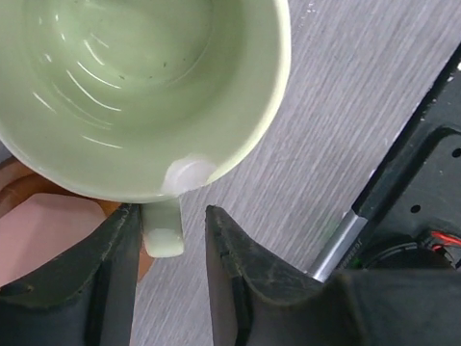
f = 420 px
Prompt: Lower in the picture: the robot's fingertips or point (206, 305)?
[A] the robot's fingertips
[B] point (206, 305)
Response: B

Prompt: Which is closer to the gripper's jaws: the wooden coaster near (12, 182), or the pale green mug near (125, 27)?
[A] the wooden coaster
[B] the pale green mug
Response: B

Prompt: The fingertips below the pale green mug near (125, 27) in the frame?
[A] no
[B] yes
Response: B

